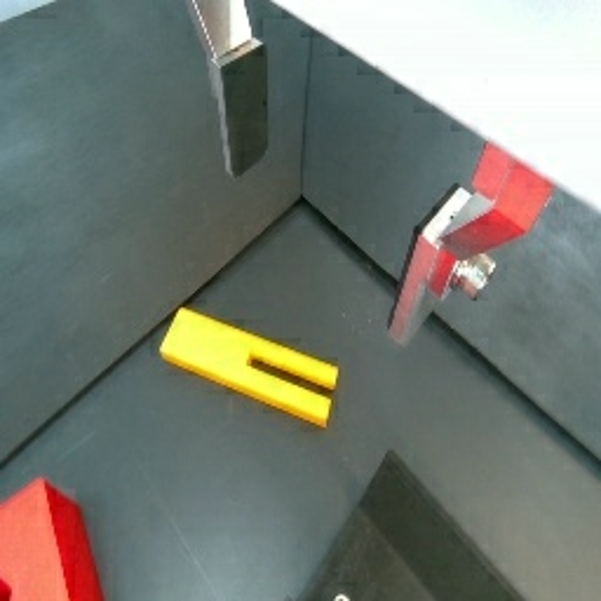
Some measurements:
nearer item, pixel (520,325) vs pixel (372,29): pixel (372,29)
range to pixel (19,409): 0.284 m
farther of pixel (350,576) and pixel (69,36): pixel (69,36)
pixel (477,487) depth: 0.277 m
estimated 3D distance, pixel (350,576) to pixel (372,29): 0.249 m
